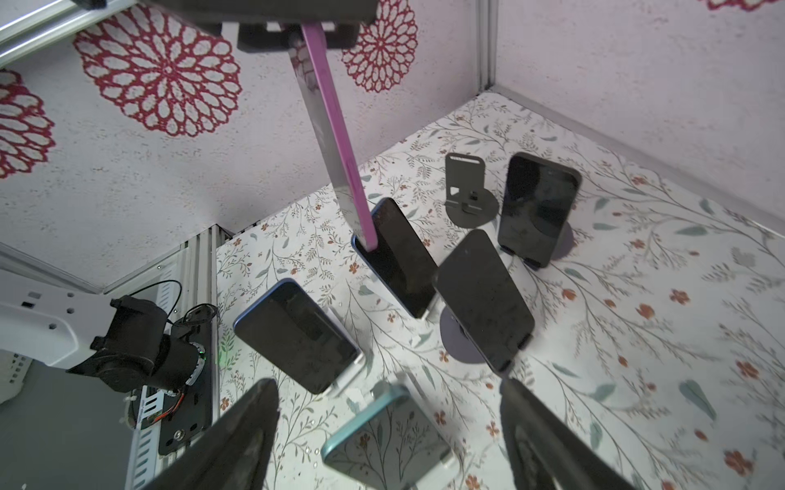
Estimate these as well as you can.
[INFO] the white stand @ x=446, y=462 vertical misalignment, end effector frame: down 21.8 cm
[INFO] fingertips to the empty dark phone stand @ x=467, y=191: 35.1 cm
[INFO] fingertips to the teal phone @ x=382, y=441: 13.9 cm
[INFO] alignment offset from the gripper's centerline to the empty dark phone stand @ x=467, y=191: right 11.9 cm; down 3.8 cm
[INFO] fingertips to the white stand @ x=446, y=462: 24.1 cm
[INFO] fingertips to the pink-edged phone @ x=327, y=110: 12.4 cm
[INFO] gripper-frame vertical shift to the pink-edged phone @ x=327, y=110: up 7.8 cm
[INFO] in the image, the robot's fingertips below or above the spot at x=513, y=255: below
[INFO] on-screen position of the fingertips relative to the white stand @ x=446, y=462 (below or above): above
